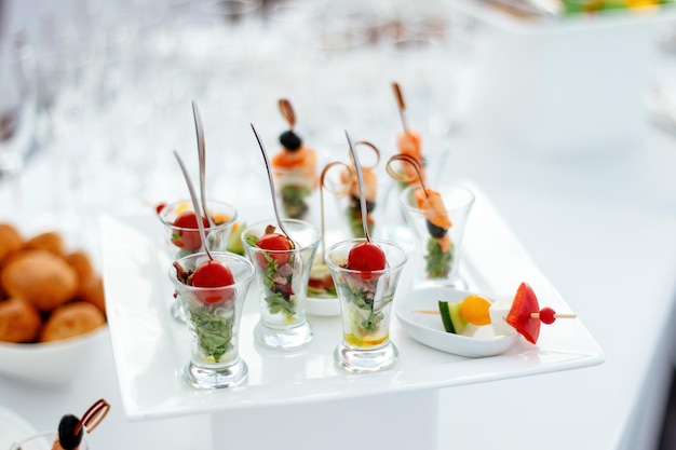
Input: Actual length of the glass rim at pixel <364, 240>, please. Tell me briefly.
Output: It's 55 mm long.
Input: How wide is the cherry tomato at pixel <215, 281>, so I know how far to open the claw? Tell me briefly.
Output: I'd say 27 mm.
Input: Of the bread roll at pixel <71, 322> and the cherry tomato at pixel <215, 281>, which lies nearer to the camera? Tell me briefly.
Output: Closer: the cherry tomato
Input: In the real world, how long is the glass shot glass at pixel <214, 322>? Tell me briefly.
Output: Around 88 mm, longest side.
